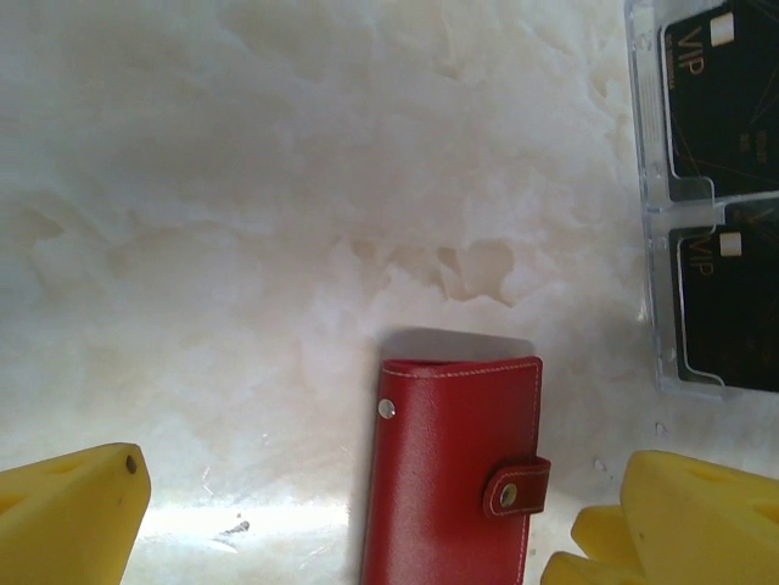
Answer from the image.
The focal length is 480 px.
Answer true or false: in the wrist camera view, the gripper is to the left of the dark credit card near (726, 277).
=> true
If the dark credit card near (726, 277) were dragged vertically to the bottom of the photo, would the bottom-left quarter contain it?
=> no
